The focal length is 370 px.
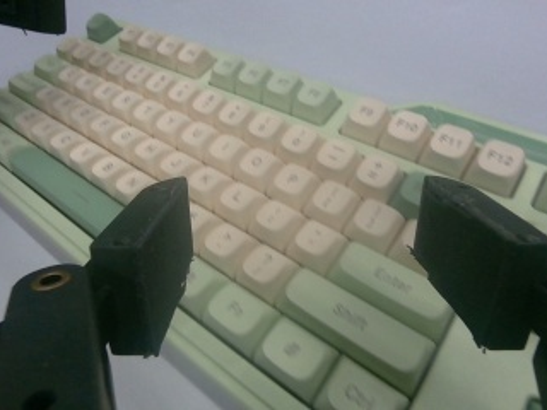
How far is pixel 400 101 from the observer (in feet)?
0.743

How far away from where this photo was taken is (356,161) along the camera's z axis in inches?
6.07

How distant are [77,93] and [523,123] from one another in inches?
10.13

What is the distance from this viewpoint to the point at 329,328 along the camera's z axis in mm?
117

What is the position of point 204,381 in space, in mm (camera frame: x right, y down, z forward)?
(-26, 66, 139)

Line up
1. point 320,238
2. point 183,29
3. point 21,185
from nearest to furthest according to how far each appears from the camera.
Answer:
point 320,238 < point 21,185 < point 183,29

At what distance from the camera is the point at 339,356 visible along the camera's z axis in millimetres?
113

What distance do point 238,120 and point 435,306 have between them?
0.383 feet

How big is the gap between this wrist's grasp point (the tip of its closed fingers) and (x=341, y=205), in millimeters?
36

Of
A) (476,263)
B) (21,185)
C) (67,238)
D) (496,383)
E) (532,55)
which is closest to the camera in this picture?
(476,263)

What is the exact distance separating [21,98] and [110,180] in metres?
0.118

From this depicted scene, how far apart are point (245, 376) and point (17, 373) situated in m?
0.081

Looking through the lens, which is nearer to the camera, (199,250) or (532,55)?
(199,250)

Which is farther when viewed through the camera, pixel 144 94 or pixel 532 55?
pixel 532 55

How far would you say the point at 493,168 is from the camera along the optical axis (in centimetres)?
13.8

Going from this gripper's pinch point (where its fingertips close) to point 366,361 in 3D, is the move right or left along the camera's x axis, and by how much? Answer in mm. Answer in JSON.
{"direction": "right", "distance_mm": 18}

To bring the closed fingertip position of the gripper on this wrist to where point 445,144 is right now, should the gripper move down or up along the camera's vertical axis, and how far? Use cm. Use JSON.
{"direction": "up", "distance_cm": 3.1}

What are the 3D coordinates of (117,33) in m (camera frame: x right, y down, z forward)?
(-0.111, -0.122, 0.263)

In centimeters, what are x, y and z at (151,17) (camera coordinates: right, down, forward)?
(-11.2, -17.2, 34.0)

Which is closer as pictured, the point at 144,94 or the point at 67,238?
the point at 67,238

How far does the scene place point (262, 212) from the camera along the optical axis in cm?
14.7

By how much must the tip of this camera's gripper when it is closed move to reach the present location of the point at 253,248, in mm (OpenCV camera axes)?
(-18, 10, 29)

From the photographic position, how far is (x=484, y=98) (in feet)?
0.720

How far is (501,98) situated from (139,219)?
226 mm

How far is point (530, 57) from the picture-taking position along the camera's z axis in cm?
23.8

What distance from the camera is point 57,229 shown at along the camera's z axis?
0.548ft

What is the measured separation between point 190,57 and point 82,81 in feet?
0.225
